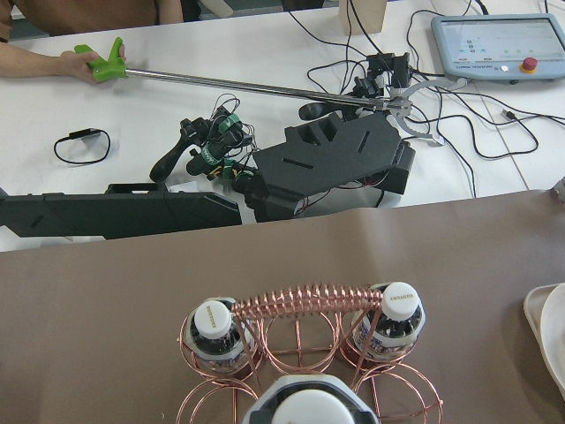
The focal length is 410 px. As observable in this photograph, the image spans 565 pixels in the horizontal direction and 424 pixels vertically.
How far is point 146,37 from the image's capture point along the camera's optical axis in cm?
104.7

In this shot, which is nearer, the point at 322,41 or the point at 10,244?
the point at 10,244

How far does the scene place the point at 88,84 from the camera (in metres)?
0.96

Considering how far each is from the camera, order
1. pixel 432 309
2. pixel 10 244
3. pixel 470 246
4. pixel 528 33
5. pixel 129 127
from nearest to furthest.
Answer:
pixel 432 309 < pixel 470 246 < pixel 10 244 < pixel 129 127 < pixel 528 33

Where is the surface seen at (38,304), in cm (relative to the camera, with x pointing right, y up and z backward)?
(-35.0, -12.9, -58.6)

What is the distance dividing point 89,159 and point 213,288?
453 mm

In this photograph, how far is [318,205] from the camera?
30.28 inches

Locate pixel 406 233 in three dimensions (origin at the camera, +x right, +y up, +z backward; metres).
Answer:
(0.188, -0.029, -0.625)

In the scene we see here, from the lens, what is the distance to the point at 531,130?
33.69 inches

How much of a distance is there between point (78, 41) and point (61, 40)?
0.05 meters

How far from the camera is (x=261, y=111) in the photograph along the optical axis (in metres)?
0.90

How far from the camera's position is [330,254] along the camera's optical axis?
611 millimetres

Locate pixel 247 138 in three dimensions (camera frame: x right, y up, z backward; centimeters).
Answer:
(-6.6, 14.2, -76.7)

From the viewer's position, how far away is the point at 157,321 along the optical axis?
1.865ft

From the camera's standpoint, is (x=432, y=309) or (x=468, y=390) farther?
(x=432, y=309)

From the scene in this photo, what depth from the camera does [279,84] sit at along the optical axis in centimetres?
94.9

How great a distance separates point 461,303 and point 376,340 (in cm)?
24.2

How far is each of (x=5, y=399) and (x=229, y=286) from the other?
316 mm

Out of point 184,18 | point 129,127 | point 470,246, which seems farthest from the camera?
point 184,18

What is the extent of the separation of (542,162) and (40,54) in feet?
3.69

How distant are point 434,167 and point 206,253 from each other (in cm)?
48.8

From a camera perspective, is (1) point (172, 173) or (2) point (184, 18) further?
(2) point (184, 18)

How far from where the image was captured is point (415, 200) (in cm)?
78.0
